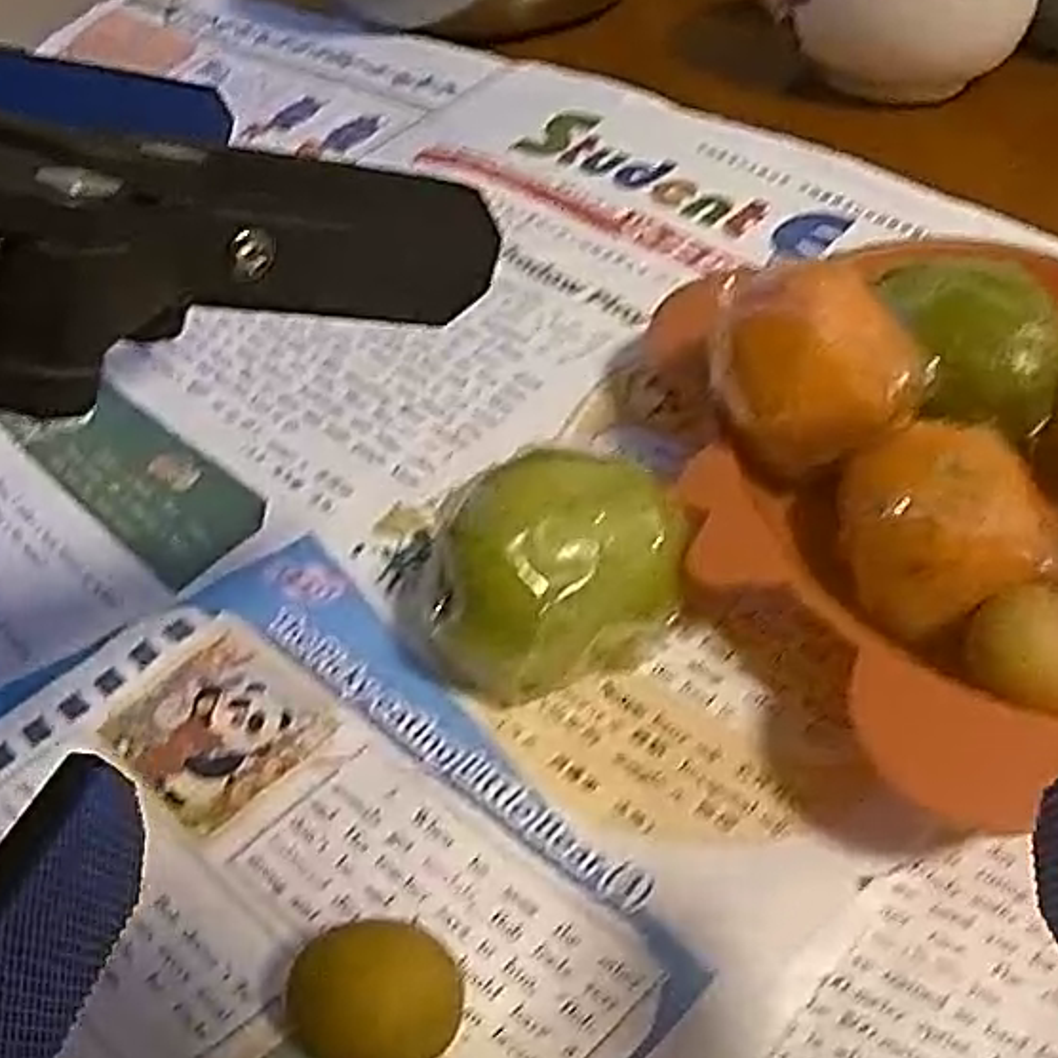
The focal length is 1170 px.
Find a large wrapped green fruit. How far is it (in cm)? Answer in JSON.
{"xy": [568, 560], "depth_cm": 20.1}
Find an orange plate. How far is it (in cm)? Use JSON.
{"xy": [982, 746], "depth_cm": 17.6}
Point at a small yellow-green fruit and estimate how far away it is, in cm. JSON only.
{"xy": [377, 994], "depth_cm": 15.9}
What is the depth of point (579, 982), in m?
0.176
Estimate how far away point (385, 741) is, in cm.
21.4
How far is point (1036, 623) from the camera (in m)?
0.193
